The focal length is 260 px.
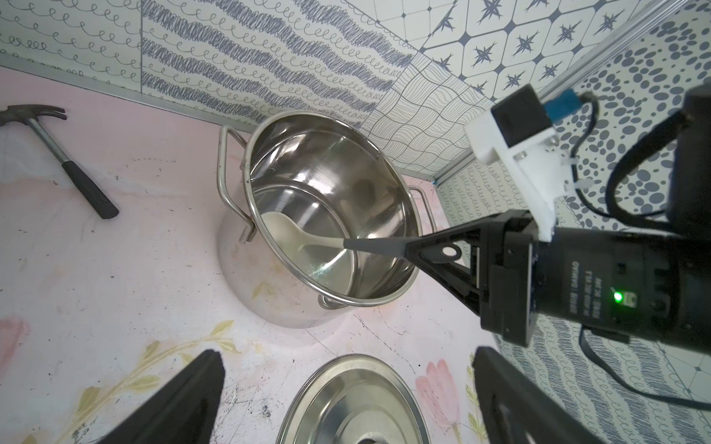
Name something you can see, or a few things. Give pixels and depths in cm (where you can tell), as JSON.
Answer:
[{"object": "hammer", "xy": [88, 188], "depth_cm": 30.9}, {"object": "steel pot", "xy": [310, 160], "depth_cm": 45.3}, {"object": "spoon", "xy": [280, 234]}]

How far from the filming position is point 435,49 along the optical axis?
499 mm

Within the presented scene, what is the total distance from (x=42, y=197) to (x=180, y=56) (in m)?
0.257

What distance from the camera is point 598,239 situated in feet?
0.517

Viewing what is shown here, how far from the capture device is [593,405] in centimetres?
58.2

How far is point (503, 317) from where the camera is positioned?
6.47 inches

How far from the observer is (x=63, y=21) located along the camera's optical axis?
0.326 metres

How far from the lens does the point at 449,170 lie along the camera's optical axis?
34.27 inches

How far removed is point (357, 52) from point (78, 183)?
0.444 m

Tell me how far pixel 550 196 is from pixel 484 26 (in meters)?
0.458

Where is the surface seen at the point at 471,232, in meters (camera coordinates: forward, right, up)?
(0.195, 0.084, -0.007)

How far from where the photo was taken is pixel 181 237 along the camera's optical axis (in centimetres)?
35.8

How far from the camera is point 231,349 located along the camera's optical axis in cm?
33.6

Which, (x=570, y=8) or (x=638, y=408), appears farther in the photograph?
(x=638, y=408)

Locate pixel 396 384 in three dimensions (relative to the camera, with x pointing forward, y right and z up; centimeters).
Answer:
(45.1, 6.8, -25.4)

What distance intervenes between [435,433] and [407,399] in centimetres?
7.5

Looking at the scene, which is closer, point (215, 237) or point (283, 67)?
point (215, 237)

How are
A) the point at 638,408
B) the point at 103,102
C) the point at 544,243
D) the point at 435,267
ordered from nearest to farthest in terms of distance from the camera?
the point at 544,243 → the point at 435,267 → the point at 103,102 → the point at 638,408
